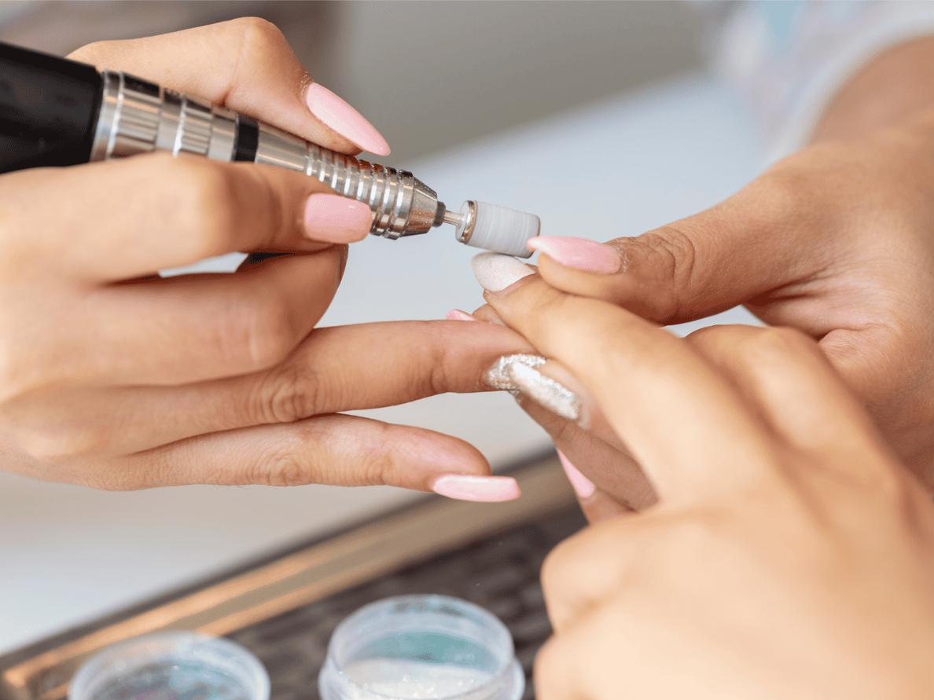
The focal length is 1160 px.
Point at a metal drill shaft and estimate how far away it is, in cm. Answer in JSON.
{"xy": [259, 144], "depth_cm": 22.9}
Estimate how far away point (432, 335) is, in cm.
24.5
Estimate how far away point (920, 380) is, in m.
0.253
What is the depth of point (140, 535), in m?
0.305
